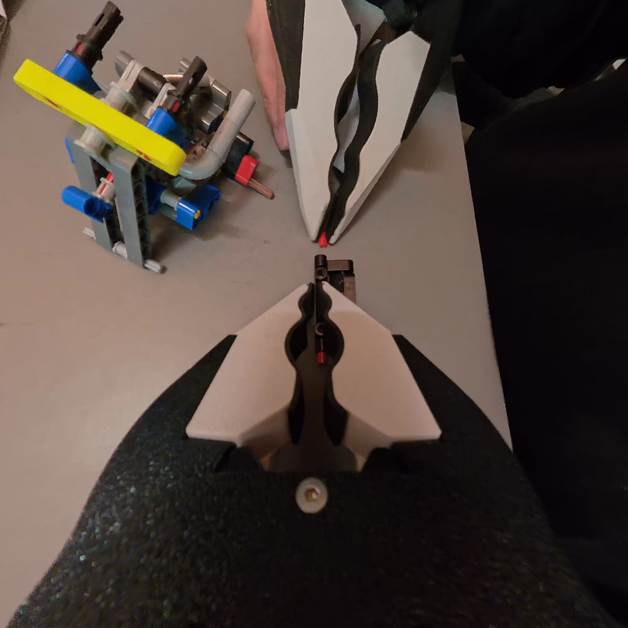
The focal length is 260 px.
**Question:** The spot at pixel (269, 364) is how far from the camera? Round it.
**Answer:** 8 centimeters

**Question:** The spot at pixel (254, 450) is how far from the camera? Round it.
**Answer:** 7 centimeters

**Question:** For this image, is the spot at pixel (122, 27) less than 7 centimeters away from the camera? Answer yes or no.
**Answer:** no

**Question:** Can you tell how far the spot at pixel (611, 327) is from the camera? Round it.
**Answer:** 13 centimeters

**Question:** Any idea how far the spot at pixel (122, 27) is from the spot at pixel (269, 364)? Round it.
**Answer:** 24 centimeters

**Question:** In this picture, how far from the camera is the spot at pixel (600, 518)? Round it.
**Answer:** 13 centimeters

